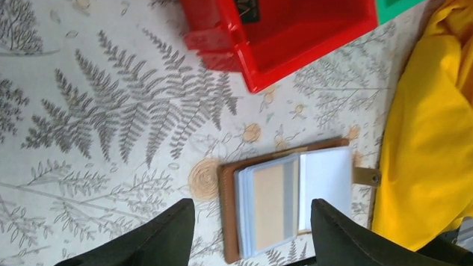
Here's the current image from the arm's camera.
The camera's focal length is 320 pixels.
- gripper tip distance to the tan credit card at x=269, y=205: 7in
